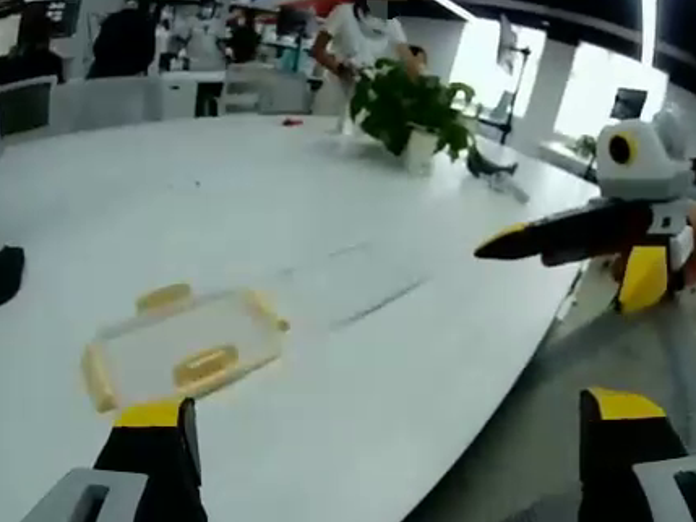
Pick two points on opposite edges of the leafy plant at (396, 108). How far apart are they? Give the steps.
True size ≈ 32.5 cm
Edges: (354, 95), (469, 132)
Size in pixels = sqrt((469 - 354)^2 + (132 - 95)^2) = 121 px
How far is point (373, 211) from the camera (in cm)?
62.8
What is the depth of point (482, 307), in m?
0.435
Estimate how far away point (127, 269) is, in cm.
31.9
